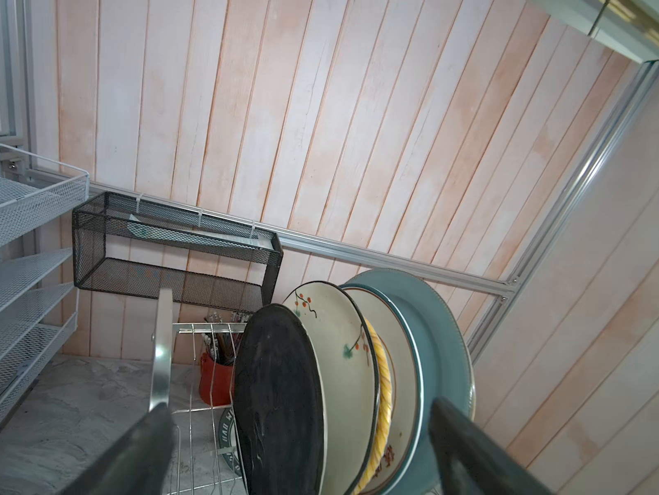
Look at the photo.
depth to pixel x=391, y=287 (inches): 13
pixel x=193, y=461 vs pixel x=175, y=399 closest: pixel x=193, y=461
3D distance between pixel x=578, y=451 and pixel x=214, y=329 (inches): 35
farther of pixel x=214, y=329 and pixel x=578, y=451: pixel x=578, y=451
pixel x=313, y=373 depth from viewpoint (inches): 8
